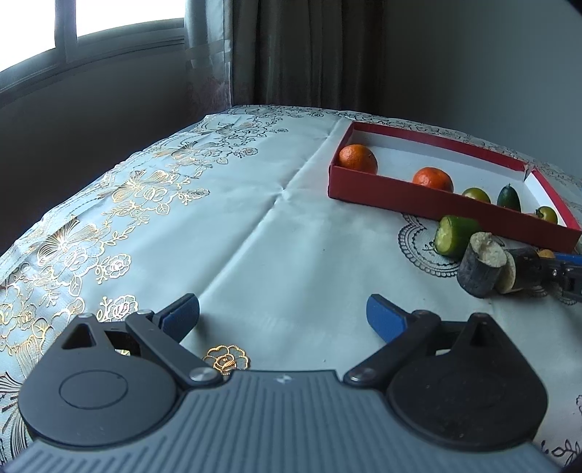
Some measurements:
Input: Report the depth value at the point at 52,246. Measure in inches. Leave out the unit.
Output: 7.9
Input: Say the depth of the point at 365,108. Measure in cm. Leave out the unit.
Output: 115.7
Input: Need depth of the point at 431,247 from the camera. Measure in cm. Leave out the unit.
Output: 20.3
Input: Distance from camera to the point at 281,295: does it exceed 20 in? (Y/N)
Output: N
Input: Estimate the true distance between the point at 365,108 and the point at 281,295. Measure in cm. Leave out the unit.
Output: 123.1
